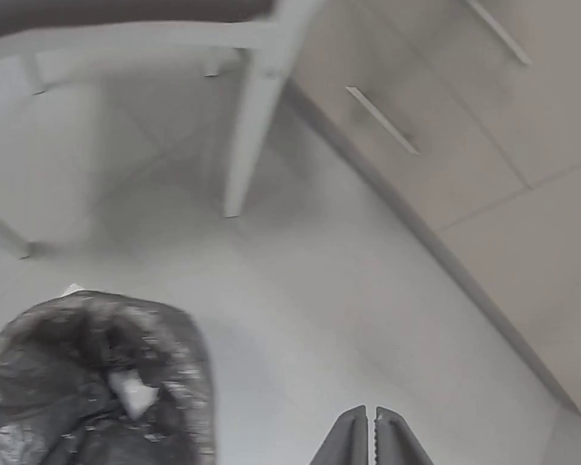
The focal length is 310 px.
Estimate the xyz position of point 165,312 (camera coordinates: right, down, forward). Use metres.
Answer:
(-0.122, 0.075, 0.292)

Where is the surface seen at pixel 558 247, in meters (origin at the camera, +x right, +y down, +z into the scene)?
(0.422, 0.020, 0.377)

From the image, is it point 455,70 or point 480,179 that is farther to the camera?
point 480,179

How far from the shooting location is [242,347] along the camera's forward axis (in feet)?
1.69

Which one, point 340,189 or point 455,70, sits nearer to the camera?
point 455,70

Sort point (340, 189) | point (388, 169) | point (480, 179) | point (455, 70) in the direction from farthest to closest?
point (340, 189), point (388, 169), point (480, 179), point (455, 70)

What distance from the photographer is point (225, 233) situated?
57.4 cm

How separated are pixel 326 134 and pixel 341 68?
22.4 cm

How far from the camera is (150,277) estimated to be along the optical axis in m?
0.51

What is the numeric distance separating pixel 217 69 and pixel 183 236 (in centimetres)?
37.9

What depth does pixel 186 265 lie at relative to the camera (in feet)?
1.76

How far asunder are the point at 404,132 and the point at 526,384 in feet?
2.58

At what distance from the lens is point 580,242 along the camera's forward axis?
0.34 m

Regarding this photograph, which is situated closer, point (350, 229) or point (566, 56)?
point (566, 56)

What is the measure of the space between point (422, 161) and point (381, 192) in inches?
8.07

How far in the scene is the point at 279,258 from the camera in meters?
0.59

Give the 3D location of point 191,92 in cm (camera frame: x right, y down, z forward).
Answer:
(-22.0, -29.7, 64.5)

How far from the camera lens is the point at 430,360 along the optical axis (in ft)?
1.97

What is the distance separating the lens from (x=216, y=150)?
0.62 meters

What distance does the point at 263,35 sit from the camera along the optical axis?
216 mm

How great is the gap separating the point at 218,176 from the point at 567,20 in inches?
23.25

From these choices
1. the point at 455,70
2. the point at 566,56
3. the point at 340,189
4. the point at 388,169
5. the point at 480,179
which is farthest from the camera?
the point at 340,189

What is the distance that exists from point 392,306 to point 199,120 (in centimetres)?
55.7
